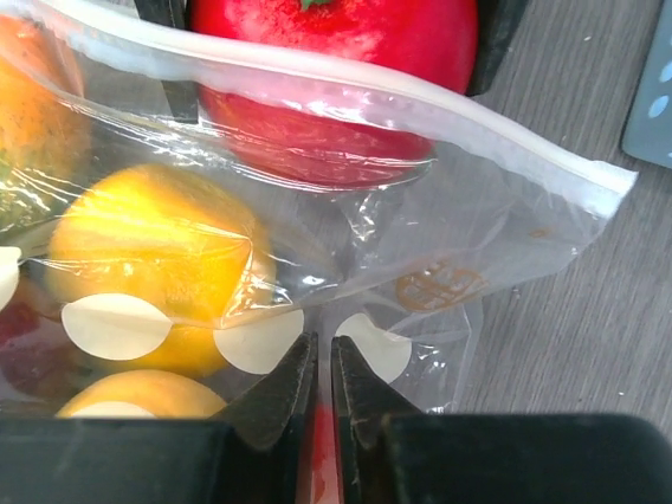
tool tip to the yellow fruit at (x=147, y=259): 59 millimetres
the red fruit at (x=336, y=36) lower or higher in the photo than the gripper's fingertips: higher
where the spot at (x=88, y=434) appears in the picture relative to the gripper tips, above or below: below
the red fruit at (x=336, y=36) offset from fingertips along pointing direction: 27 millimetres
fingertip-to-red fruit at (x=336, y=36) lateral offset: 4 millimetres to the right
